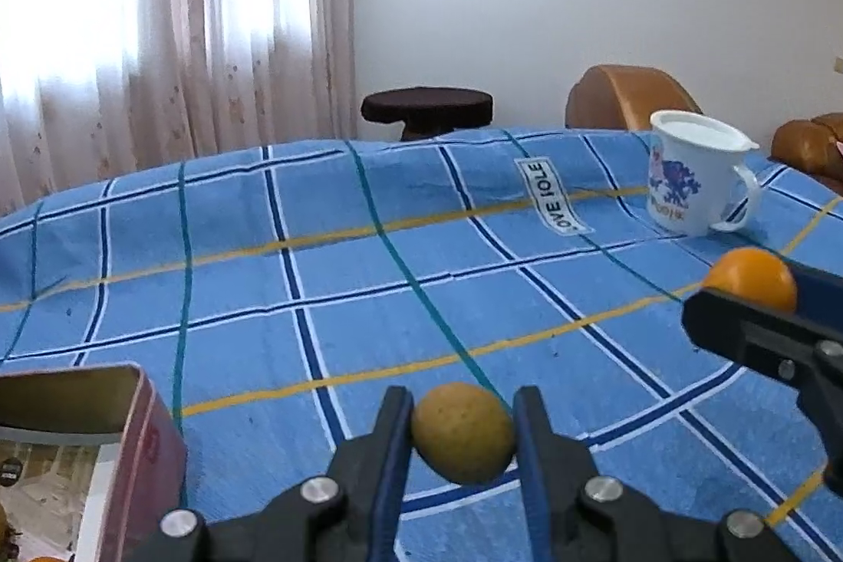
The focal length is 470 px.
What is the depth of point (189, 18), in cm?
109.1
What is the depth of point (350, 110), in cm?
229.9
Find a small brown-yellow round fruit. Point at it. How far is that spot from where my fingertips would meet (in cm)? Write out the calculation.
Where the fingertips would meet: at (461, 405), depth ≈ 13.1 cm
Small brown-yellow round fruit: at (460, 424), depth ≈ 10.4 cm
Forward = object depth − fingertip depth = 10.4 − 13.1 = -2.7 cm
Right of the fingertips ≈ 0.0 cm
Down from the fingertips ≈ -0.2 cm
Total distance = √(forward² + right² + down²) = √((-2.7)² + 0.0² + (-0.2)²) = 2.7 cm
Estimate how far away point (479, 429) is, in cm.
10.5
